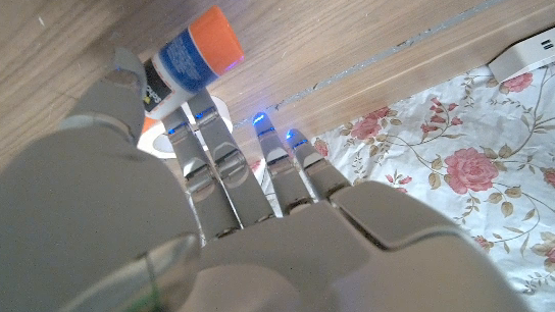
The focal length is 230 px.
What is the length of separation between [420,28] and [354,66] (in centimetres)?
7.6

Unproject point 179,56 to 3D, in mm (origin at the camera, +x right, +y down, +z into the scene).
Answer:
(-47, -44, 106)

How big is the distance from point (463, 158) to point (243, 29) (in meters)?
0.489

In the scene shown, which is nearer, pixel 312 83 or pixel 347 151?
pixel 312 83

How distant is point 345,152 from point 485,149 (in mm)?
247

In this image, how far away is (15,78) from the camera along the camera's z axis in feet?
0.465

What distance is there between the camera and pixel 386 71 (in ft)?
1.198

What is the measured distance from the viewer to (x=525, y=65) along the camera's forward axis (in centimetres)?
45.0

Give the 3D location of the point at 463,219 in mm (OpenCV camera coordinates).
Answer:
(341, 109, 454)

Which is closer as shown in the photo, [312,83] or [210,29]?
[210,29]

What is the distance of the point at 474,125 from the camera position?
0.492 m

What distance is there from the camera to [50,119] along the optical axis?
18.8 cm

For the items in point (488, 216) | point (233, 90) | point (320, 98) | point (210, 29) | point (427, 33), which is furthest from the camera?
point (488, 216)

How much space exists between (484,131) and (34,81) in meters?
0.665

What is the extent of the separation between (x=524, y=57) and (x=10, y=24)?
675 mm

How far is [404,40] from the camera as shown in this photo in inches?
11.62

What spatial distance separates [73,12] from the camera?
12.2 cm

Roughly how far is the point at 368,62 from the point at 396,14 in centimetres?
7.5

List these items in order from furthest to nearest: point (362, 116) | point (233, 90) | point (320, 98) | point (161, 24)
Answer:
point (362, 116) > point (320, 98) > point (233, 90) > point (161, 24)

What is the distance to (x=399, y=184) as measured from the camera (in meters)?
0.496

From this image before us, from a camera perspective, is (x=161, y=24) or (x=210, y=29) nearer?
(x=210, y=29)

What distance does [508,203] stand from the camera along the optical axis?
438 mm

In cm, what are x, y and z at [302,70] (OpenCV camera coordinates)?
(2.8, -9.1, 27.3)
